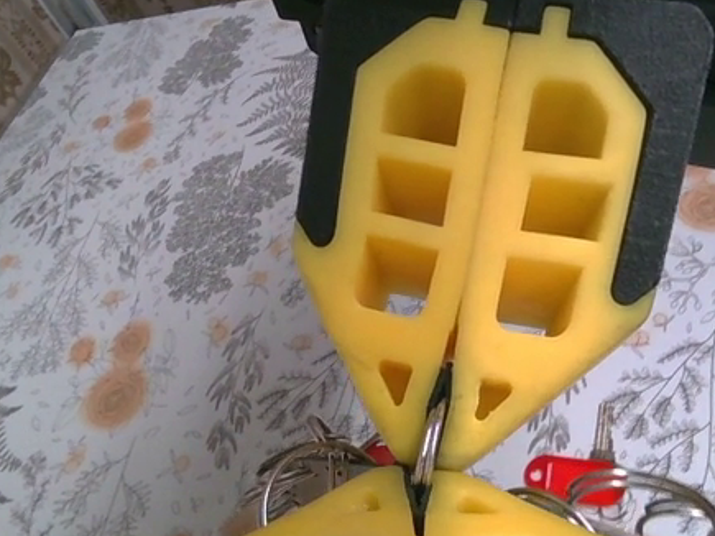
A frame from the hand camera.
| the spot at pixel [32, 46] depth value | 31 inches |
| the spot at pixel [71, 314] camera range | 19 inches |
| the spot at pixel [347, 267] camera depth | 4 inches |
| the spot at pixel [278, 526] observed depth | 3 inches |
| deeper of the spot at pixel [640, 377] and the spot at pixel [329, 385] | the spot at pixel [329, 385] |
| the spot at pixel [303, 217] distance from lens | 4 inches |
